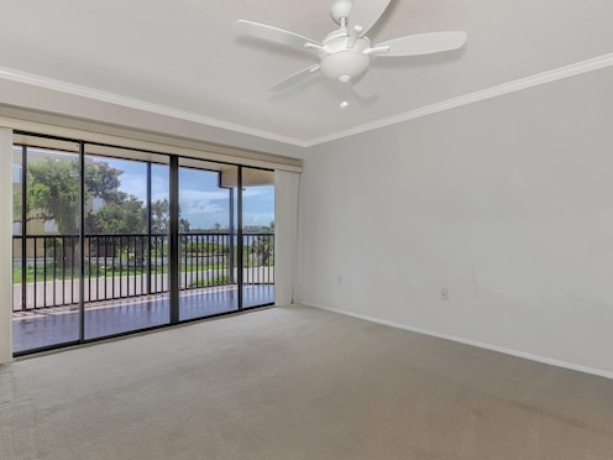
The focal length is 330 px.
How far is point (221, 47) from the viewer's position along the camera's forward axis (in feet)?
7.83

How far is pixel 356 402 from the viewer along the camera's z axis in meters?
2.24

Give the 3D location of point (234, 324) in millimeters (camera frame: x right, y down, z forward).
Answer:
(-881, 1137, 3950)

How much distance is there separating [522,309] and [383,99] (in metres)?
2.36

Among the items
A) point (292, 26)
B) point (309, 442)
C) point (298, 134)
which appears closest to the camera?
point (309, 442)

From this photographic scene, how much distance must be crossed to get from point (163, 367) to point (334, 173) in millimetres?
3172

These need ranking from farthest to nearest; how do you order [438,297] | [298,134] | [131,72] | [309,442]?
[298,134] → [438,297] → [131,72] → [309,442]

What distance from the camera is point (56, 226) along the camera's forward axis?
4.32m

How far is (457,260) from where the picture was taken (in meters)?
3.51

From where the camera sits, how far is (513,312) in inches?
125

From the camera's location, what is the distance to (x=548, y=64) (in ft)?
9.20

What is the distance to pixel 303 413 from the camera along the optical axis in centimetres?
208

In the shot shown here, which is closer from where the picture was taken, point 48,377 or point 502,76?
point 48,377

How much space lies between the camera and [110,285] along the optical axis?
486cm

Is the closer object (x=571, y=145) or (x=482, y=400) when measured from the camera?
(x=482, y=400)

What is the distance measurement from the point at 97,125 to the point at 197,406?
2.68 m

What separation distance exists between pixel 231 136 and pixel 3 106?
2230 millimetres

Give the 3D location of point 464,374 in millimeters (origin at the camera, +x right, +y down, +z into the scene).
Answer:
(1240, 1145, 2728)

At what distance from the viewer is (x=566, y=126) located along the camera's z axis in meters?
2.91

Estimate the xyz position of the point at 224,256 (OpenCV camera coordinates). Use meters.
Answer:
(-1.46, 0.47, 5.76)

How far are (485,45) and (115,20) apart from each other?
8.27 ft

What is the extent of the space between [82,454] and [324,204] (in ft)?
12.4

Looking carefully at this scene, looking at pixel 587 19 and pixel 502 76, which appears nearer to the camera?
pixel 587 19
